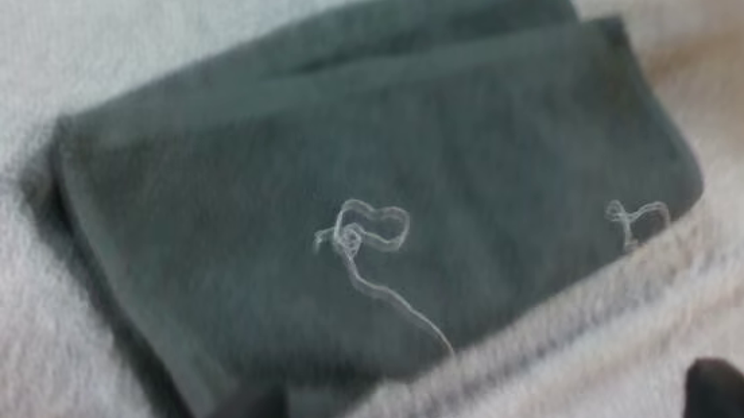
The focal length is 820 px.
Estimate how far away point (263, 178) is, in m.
0.294
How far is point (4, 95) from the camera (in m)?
0.265
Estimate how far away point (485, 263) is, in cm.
33.9
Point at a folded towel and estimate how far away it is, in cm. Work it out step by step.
Location: (379, 181)
Edge pixels: (312, 18), (449, 349)
Size in pixels = sqrt((449 - 312)^2 + (349 - 18)^2) = 358 px
Real size ≈ 14.4 cm
Distance from the camera = focal length * real size / size in pixels = 820 * 14.4 / 358 = 33.0 cm
